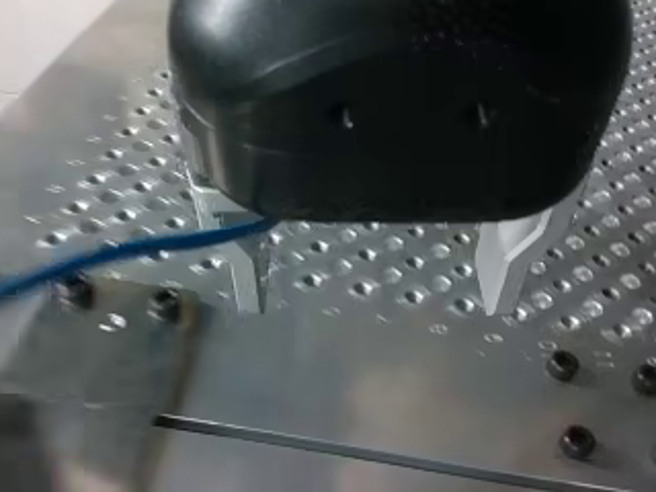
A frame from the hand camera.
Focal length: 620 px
Out of pixel (64, 35) and pixel (425, 415), which is closer in?
pixel (425, 415)
Guess how far pixel (54, 390) is from the lens. Give it in centimetres. Roughly is fine.
about 19 centimetres
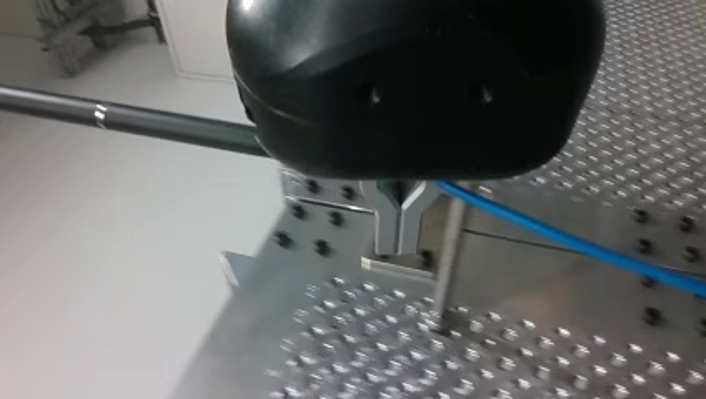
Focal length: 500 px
Out of pixel (182, 55) and pixel (217, 236), which is closer in?
pixel (217, 236)
Guess how far pixel (212, 170) is from the lens. Give it in centimetres. Roughly is fine.
about 155 centimetres
